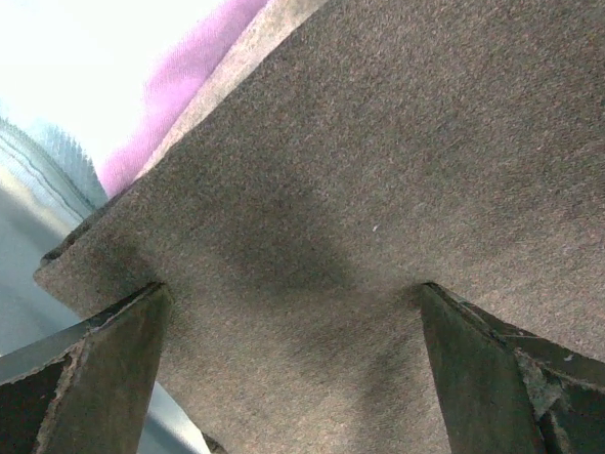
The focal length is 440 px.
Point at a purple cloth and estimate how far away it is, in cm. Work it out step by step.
Location: (184, 70)
Edges: (158, 67), (194, 95)
Size in the image = sqrt((194 - 158)^2 + (95 - 67)^2) = 46 px
Physical size ≈ 1.5 cm
Depth = focal length * physical size / size in the image = 440 * 1.5 / 46 = 14.3 cm
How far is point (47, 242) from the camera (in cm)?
21.1
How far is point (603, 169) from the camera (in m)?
0.131
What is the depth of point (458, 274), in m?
0.142
